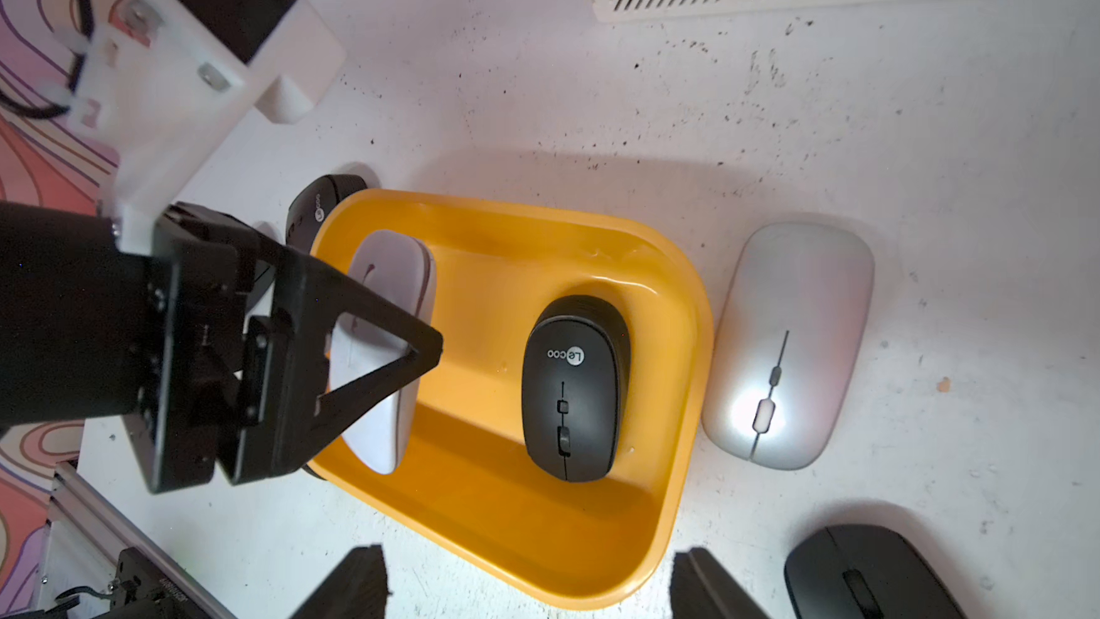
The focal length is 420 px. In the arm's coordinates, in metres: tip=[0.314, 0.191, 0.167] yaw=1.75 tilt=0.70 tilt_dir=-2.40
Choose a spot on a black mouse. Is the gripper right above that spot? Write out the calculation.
Black mouse: pixel (579, 344)
Going straight down, the gripper lands at: (652, 462)
Offset right in the image ~ -0.032 m
Offset up in the image ~ 0.060 m
Image right, in the arm's axes = (cos(yaw), sin(yaw)) = (cos(1.75), sin(1.75)) = (-0.178, 0.984)
Image up, in the arm's axes = (-sin(yaw), cos(yaw)) = (-0.984, -0.178)
Move = offset right * image right + offset up * image up = -0.032 * (-0.178, 0.984) + 0.060 * (-0.984, -0.178) = (-0.053, -0.042) m
Target = tip + move = (0.314, 0.191) + (-0.053, -0.042) = (0.261, 0.149) m
Length of the move = sqrt((-0.053)**2 + (-0.042)**2) = 0.068 m
Lined up (within 0.02 m)? 0.068 >= 0.02, so no
